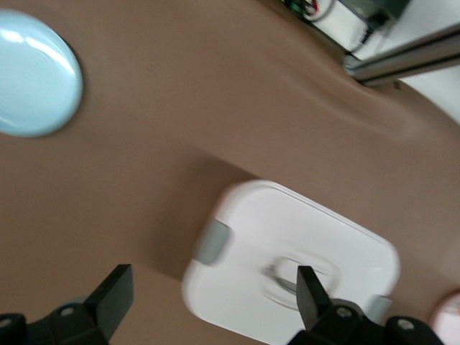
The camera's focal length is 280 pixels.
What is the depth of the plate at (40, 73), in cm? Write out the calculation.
Real size ≈ 17.8 cm
Opposite edges: (41, 21), (41, 134)
Size in the image = 134 − 21 = 113 px
Distance = focal length × real size ÷ size in the image = 280 × 17.8 ÷ 113 = 44.1 cm
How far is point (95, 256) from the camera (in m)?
0.523
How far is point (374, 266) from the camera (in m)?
0.457
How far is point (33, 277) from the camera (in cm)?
50.8
